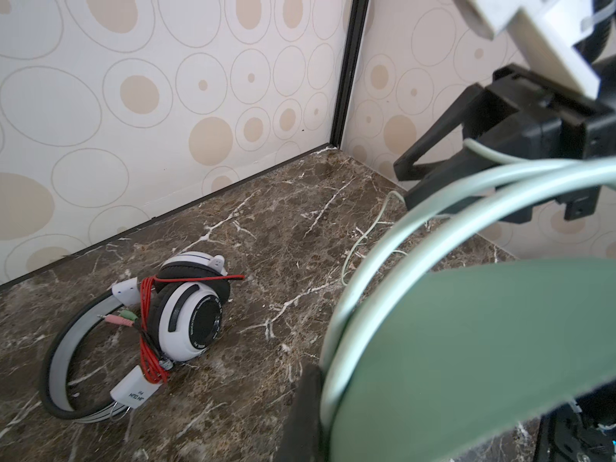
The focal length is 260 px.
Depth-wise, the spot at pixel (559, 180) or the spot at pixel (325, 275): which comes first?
The nearer one is the spot at pixel (559, 180).
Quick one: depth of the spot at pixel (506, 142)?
It's roughly 0.135 metres from the lens.
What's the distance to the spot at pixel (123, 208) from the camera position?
0.535 metres or so.
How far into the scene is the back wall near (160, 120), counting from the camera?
That's 0.498 metres.
